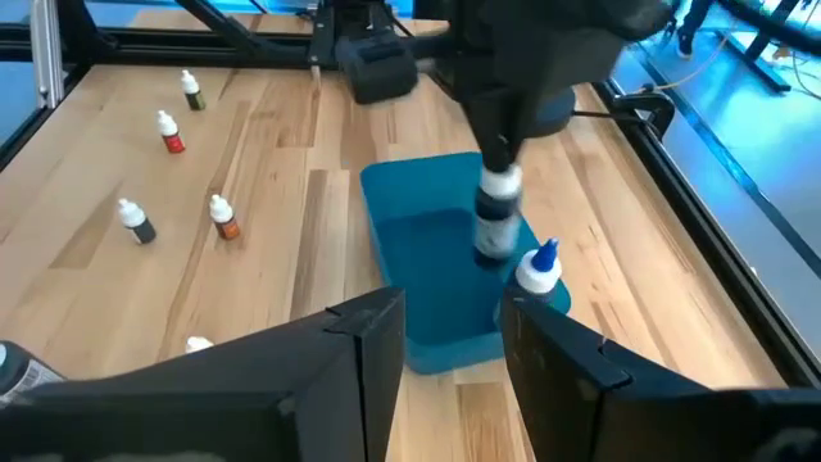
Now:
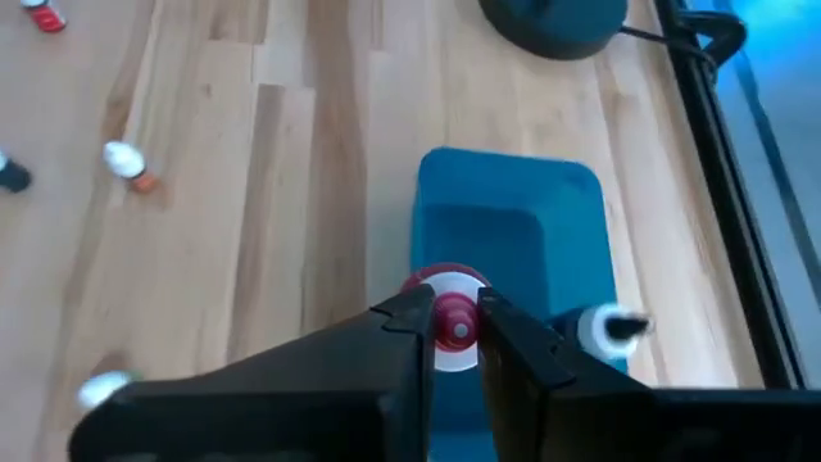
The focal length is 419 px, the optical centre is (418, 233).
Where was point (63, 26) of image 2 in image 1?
[183, 148]
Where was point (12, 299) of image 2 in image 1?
[135, 310]
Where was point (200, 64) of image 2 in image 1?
[269, 162]
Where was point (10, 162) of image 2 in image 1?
[146, 219]
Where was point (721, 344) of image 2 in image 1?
[716, 326]
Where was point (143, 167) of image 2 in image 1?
[231, 216]
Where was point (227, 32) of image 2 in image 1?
[288, 143]
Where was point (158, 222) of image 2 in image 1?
[238, 257]
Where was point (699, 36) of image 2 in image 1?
[637, 110]
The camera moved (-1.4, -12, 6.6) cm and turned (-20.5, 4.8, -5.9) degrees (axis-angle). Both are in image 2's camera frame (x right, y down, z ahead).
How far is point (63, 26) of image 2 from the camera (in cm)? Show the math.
In image 1: (183, 148)
Lens distortion: small
Without the rotation = (183, 148) rotated by (20.5, -4.8, 5.9) degrees = (109, -73)
Parallax in y = -73 - 26 = -99 px
Pixels from centre = -73 - 233 = -306 px
Depth = (focal length * move down - pixels from centre * move ahead) / parallax = (419 * (-12) - (-306) * 6.6) / (-99) = (-5028 - (-2019.6)) / (-99) = -3008.4 / (-99) = 30.4 cm
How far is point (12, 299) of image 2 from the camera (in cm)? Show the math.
In image 1: (135, 310)
Lens distortion: small
Without the rotation = (135, 310) rotated by (20.5, -4.8, 5.9) degrees = (78, 125)
Parallax in y = 125 - 299 = -174 px
Pixels from centre = 125 - 233 = -108 px
Depth = (focal length * move down - pixels from centre * move ahead) / parallax = (419 * (-12) - (-108) * 6.6) / (-174) = (-5028 - (-712.8)) / (-174) = -4315.2 / (-174) = 24.8 cm
